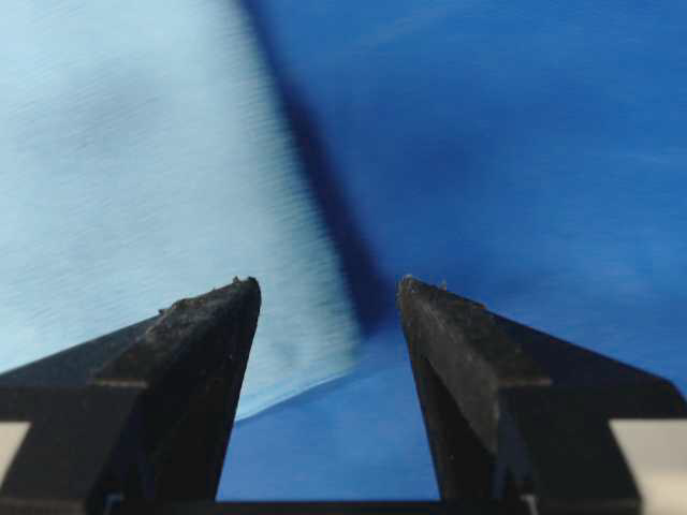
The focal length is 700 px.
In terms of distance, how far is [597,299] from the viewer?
0.198m

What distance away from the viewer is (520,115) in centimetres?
19.9

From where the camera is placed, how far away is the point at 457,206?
201 mm

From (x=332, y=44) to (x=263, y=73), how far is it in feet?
0.072

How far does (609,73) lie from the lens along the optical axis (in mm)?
197

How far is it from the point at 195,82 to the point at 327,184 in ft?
0.160

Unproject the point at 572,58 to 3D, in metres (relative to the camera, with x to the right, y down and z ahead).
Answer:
(0.066, -0.059, 0.198)

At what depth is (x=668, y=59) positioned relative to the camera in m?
0.195

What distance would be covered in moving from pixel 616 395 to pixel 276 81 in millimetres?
149

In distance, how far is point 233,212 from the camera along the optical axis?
204mm

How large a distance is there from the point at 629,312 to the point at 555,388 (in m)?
0.123

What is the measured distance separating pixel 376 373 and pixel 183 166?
83 mm

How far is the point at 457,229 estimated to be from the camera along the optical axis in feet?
0.661

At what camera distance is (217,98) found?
20.4cm

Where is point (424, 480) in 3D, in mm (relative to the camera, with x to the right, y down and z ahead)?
(25, 62, 202)

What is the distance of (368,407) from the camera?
0.204m

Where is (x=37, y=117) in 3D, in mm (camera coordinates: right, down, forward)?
(-90, -45, 209)

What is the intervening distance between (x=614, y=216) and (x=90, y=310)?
0.155 meters
